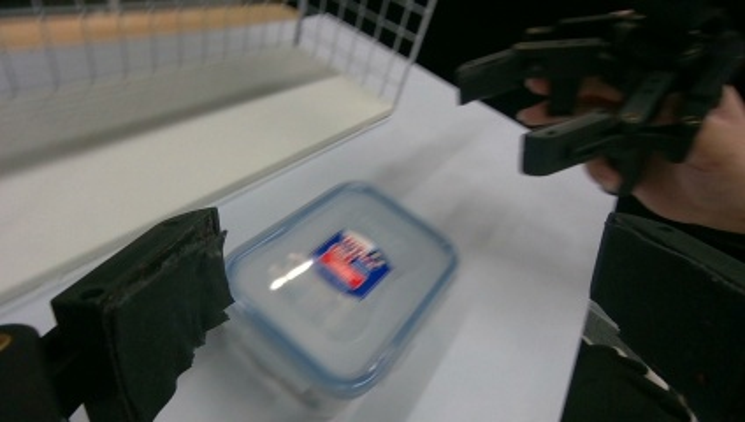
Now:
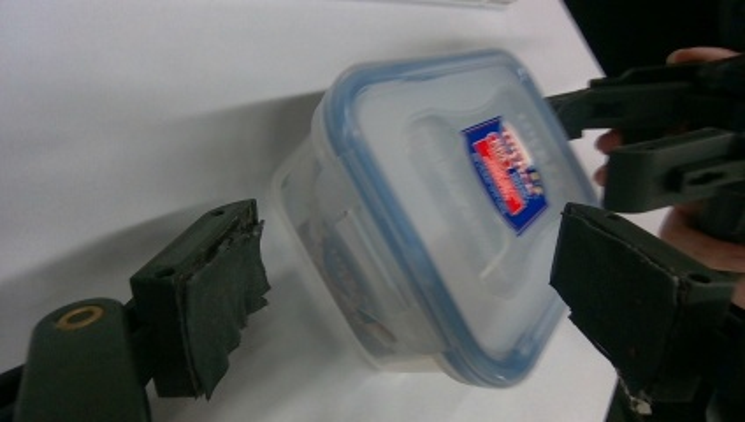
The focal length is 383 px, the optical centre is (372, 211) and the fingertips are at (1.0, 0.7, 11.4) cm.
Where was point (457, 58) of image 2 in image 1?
[307, 209]
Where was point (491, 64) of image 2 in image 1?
[337, 197]
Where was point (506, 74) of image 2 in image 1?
[351, 196]
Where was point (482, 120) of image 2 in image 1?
[325, 240]
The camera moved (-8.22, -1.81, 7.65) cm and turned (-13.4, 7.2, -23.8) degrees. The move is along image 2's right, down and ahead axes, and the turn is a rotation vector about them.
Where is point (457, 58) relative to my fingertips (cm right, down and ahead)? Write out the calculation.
In image 1: (307, 209)
Lens distortion: small
Without the rotation = (307, 209) rotated by (13.4, -7.2, 23.8) degrees = (280, 80)
Parallax in x = 280 - 457 = -177 px
Pixels from centre = 280 - 372 = -92 px
Depth = (focal length * move right - pixels from centre * move ahead) / parallax = (383 * (-8.22) - (-92) * 7.65) / (-177) = (-3148.26 - (-703.8)) / (-177) = -2444.46 / (-177) = 13.8 cm
Right of the camera = (x - centre x) * depth / focal length = (457 - 372) * 13.8 / 383 = 3.1 cm
Down from the camera = (y - centre y) * depth / focal length = (58 - 211) * 13.8 / 383 = -5.5 cm
Offset = (right, down, depth) - fingertips = (3.1, -5.5, 13.8) - (1.0, 0.7, 11.4) = (2.1, -6.2, 2.4) cm
Between the fingers? no
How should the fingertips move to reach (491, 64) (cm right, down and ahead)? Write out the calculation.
In image 1: (337, 197)
Lens distortion: small
Without the rotation = (337, 197) rotated by (13.4, -7.2, 23.8) degrees = (315, 82)
Parallax in x = 315 - 491 = -176 px
Pixels from centre = 315 - 372 = -57 px
Depth = (focal length * move right - pixels from centre * move ahead) / parallax = (383 * (-8.22) - (-57) * 7.65) / (-176) = (-3148.26 - (-436.05)) / (-176) = -2712.21 / (-176) = 15.4 cm
Right of the camera = (x - centre x) * depth / focal length = (491 - 372) * 15.4 / 383 = 4.8 cm
Down from the camera = (y - centre y) * depth / focal length = (64 - 211) * 15.4 / 383 = -5.9 cm
Offset = (right, down, depth) - fingertips = (4.8, -5.9, 15.4) - (1.0, 0.7, 11.4) = (3.8, -6.6, 4.0) cm
Between the fingers? no
